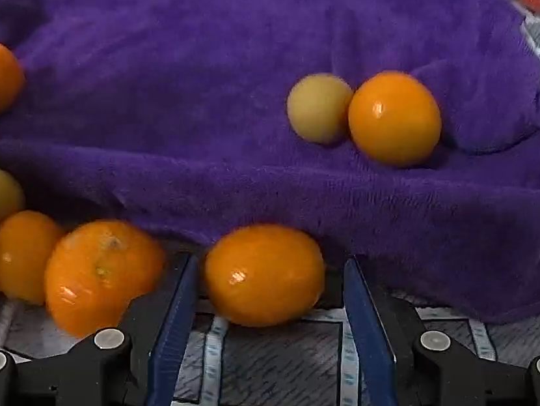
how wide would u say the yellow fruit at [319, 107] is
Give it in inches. 0.9 inches
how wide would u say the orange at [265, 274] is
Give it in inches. 1.4 inches
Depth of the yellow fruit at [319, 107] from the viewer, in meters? 0.150 meters
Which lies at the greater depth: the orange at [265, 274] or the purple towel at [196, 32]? the purple towel
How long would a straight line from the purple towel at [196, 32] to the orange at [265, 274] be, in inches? 6.4 inches
